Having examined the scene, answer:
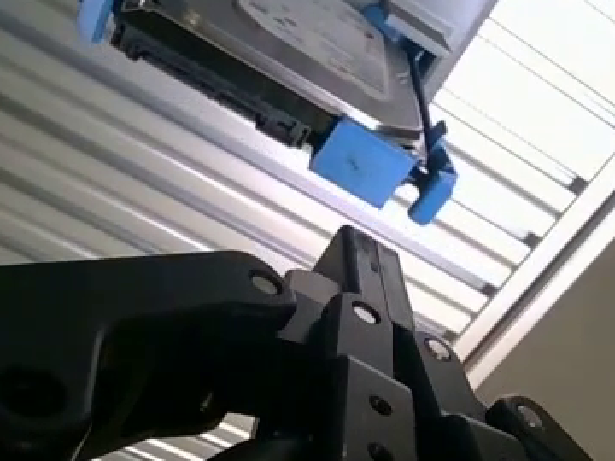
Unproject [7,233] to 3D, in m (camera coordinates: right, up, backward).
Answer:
(-0.172, -0.002, -0.397)

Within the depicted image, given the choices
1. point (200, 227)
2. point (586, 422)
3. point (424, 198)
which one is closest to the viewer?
point (424, 198)

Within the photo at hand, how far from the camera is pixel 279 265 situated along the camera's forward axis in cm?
40.2

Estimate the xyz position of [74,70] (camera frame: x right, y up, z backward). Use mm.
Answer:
(-117, 80, -352)

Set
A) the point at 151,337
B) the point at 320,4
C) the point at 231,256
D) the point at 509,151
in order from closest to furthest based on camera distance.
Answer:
1. the point at 151,337
2. the point at 231,256
3. the point at 320,4
4. the point at 509,151

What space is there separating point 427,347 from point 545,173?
276mm

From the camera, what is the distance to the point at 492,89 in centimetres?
34.9

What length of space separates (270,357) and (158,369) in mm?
20

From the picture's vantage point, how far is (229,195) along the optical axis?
0.381m

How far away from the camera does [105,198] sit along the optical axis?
385 millimetres

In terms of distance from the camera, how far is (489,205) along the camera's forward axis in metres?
0.379

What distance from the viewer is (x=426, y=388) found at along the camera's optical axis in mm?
109

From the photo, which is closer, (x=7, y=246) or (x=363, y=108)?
(x=363, y=108)

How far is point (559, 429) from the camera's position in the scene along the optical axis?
11.2 centimetres

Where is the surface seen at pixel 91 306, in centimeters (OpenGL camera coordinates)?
(-2.8, -1.0, -8.7)

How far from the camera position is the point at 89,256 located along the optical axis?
15.89 inches

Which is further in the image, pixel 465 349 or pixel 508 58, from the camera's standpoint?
pixel 465 349

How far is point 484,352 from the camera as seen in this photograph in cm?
42.4

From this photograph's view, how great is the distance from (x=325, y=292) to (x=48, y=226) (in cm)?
30.3

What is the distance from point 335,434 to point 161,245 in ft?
1.083

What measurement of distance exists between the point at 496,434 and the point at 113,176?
31.8 cm

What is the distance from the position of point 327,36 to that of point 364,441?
193 millimetres
